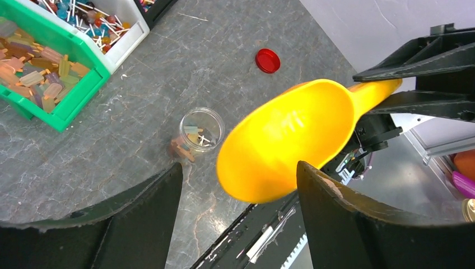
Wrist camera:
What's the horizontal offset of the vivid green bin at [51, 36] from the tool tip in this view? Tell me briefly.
From here, 10.7 inches left.

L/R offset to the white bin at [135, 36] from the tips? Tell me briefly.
For the white bin at [135, 36]: 7.2 inches left.

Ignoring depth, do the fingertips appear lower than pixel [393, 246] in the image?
No.

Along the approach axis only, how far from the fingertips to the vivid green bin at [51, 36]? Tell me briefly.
The vivid green bin at [51, 36]: 10.0 inches.

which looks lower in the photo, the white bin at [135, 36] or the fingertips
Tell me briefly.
In the photo, the fingertips appear lower than the white bin at [135, 36].

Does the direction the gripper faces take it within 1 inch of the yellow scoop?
no

